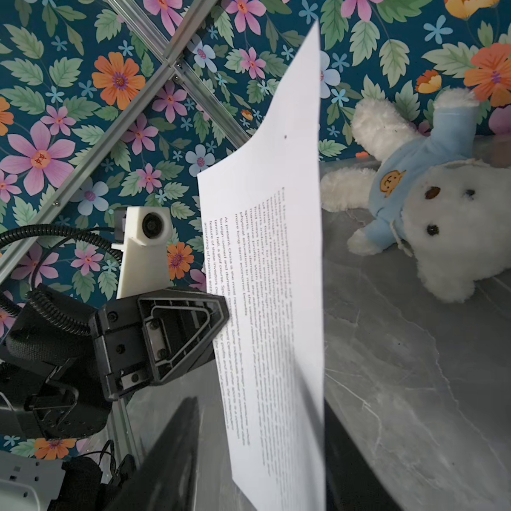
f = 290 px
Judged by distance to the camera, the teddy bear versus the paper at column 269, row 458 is farther.
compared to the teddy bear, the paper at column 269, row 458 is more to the left in this shot.
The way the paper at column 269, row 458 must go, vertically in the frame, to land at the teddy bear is up.
